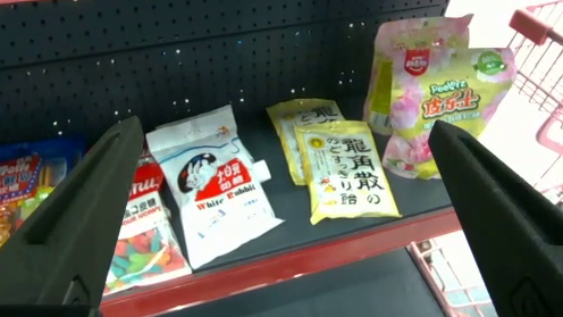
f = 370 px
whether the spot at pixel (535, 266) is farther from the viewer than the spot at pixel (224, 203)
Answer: No
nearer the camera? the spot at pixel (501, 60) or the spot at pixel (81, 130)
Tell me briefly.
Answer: Looks like the spot at pixel (501, 60).
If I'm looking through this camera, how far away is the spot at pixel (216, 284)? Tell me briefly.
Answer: It's roughly 49.7 centimetres from the lens.
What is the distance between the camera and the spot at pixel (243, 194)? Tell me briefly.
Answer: I'd estimate 52.7 centimetres.
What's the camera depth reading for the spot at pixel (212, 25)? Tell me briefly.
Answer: 55.7 centimetres.
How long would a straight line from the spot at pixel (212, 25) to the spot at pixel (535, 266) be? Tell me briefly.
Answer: About 54.9 centimetres apart.
